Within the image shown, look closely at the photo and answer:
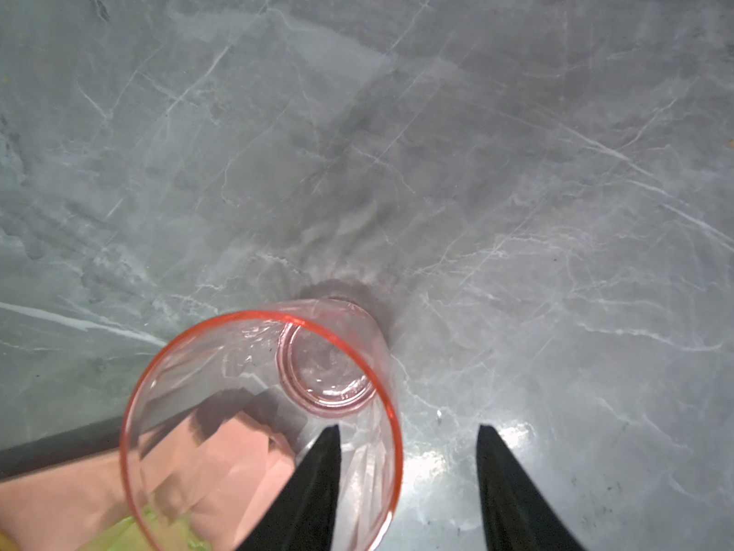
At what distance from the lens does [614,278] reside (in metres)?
0.161

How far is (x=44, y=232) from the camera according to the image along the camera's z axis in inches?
8.01

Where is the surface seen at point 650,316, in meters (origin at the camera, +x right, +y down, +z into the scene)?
(0.163, 0.022, 0.160)

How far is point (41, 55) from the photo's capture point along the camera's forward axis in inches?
7.69

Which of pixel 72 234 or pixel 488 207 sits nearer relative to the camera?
pixel 488 207

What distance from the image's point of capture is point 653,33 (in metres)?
0.148

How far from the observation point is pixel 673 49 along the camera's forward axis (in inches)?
5.79

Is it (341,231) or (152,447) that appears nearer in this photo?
(152,447)

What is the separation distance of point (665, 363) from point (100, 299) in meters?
0.331

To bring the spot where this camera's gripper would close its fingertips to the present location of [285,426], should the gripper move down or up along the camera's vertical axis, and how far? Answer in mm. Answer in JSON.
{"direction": "down", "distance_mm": 36}

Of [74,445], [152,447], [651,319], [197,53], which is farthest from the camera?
[74,445]

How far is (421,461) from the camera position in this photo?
184mm

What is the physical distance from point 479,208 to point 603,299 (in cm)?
8.7

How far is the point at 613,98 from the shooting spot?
0.154m

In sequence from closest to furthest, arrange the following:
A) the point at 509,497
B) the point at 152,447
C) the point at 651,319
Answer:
1. the point at 509,497
2. the point at 152,447
3. the point at 651,319

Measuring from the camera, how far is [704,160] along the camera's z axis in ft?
0.489

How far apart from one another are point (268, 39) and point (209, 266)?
0.125 meters

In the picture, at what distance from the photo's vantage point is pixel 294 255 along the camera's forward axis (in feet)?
0.606

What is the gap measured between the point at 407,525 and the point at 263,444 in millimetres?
97

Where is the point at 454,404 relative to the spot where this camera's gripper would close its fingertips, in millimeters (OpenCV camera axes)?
(41, 23, 84)

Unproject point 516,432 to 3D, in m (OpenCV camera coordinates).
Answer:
(0.088, 0.086, 0.175)

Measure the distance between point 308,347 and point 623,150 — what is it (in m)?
0.208

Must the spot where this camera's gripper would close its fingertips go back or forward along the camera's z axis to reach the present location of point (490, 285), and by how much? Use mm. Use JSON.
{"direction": "forward", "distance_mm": 76}

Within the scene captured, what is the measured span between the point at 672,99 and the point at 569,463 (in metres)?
0.204

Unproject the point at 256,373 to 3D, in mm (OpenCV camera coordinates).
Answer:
(-63, 53, 193)

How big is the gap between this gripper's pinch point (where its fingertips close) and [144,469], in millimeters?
80

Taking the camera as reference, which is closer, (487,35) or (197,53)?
(487,35)
